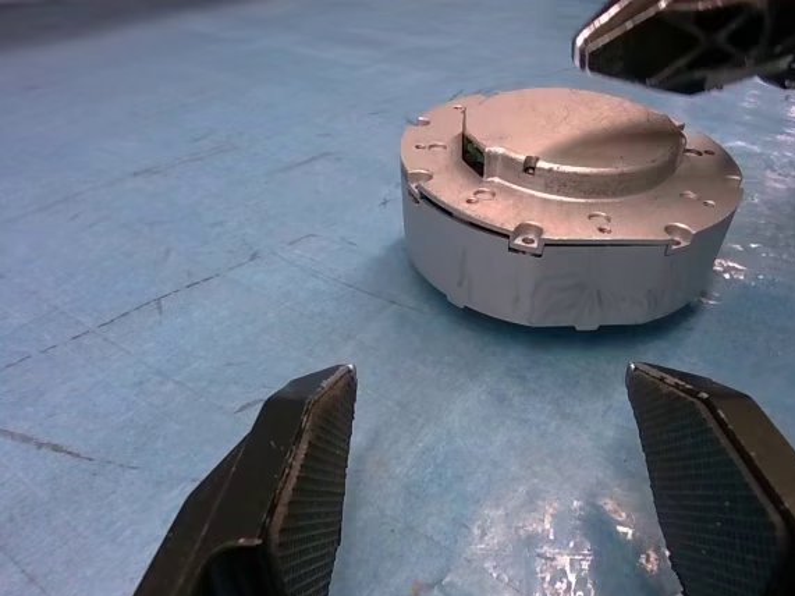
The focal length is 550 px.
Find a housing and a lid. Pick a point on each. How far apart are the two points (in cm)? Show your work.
Housing: pixel (557, 266), depth ≈ 12.8 cm
Lid: pixel (571, 146), depth ≈ 14.0 cm
Gap in the image plane ≈ 3.3 cm
Depth gap = 14.0 − 12.8 = 1.2 cm
Straight-line distance = √(gap in the image plane² + depth gap²) = √(3.3² + 1.2²) = 3.5 cm
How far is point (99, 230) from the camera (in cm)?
19.1
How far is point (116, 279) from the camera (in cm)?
16.9
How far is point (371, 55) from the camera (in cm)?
35.5
